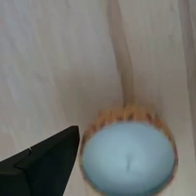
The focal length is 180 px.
**Question:** If I want the fingers aimed exactly at the pale round candle @ (x=128, y=158), how do I shift them without going forward?
**Answer:** left by 0.7cm / down by 1.4cm

